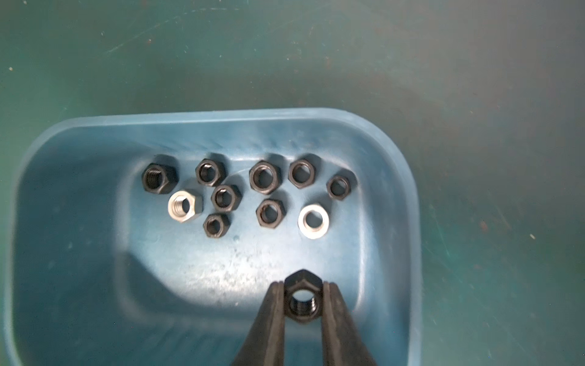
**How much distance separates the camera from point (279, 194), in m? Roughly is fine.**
0.18m

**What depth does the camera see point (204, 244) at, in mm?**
183mm

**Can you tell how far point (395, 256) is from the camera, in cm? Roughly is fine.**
13cm

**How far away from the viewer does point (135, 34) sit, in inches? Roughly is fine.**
8in

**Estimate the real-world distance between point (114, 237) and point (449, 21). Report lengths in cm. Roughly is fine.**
34cm

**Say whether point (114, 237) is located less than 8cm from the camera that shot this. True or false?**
False

